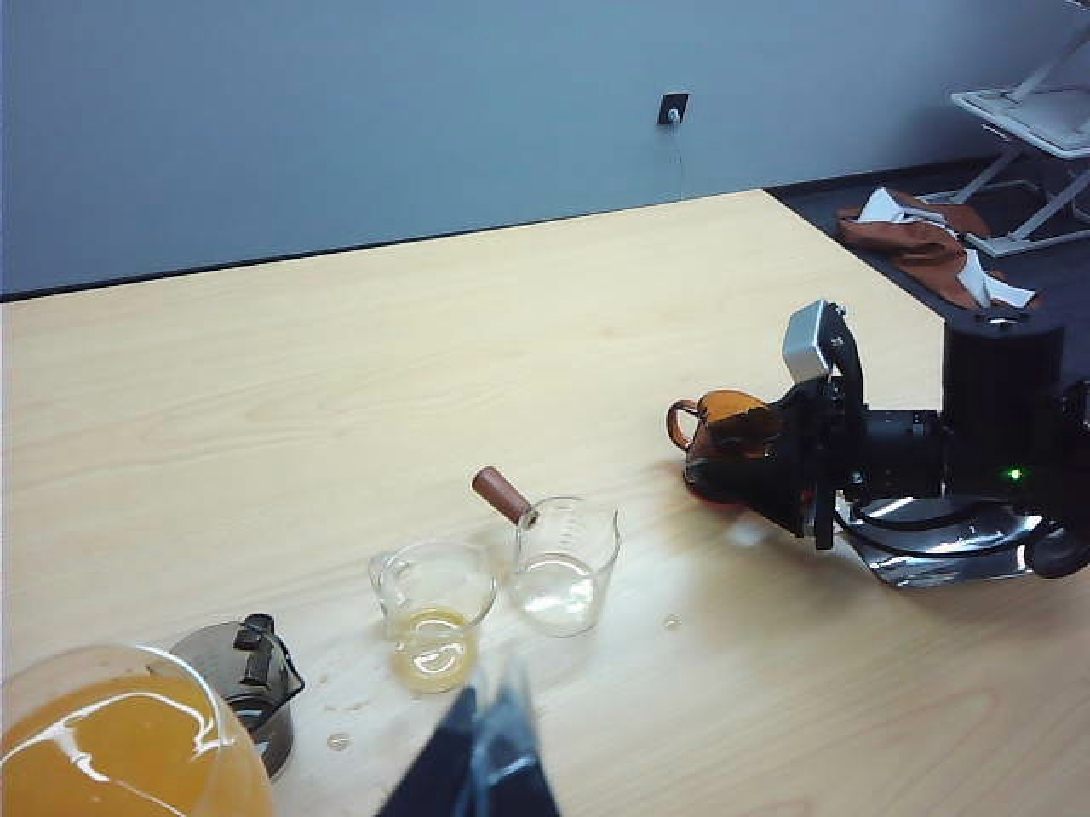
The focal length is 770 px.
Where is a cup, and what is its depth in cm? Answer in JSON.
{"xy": [433, 586], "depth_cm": 46.8}
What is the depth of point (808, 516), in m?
0.478
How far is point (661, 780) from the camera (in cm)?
40.0
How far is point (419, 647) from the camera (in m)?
0.436
